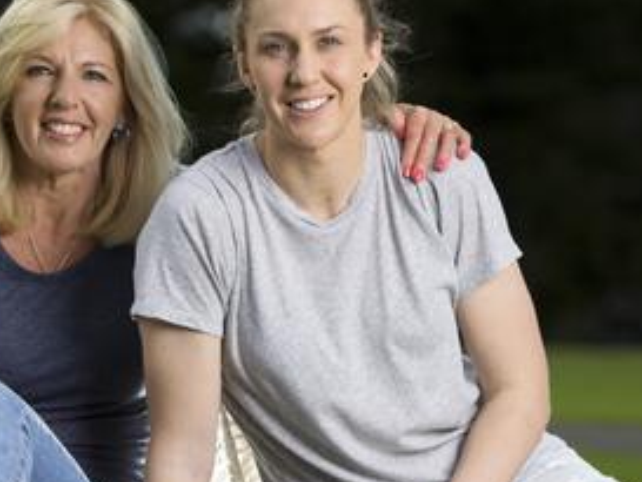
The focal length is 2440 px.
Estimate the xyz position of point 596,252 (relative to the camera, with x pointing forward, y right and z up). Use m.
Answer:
(42.02, 4.75, -0.20)

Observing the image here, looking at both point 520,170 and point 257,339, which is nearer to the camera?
point 257,339

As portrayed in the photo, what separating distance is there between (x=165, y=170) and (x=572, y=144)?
37104mm

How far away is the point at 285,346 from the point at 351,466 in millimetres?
261

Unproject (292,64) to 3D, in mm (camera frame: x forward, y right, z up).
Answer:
(4543, -52, 328)

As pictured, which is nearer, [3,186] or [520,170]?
[3,186]

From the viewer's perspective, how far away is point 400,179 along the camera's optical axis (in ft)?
15.2

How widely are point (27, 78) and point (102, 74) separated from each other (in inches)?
6.1

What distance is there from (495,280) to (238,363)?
0.52m

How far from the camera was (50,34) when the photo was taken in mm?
4993

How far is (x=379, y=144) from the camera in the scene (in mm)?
4697

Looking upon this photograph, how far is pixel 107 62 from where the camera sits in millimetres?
5045

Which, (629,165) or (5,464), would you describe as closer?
(5,464)

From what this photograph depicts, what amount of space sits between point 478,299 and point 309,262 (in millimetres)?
342

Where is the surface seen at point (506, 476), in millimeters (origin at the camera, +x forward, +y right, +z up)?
(4556, 349, -441)

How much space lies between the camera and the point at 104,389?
16.5ft

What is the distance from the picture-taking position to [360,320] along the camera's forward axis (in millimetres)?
4563

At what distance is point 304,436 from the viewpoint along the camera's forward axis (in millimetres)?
4559

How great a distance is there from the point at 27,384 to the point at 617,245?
125 ft

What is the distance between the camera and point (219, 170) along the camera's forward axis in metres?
4.63

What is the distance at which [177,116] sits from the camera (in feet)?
16.7
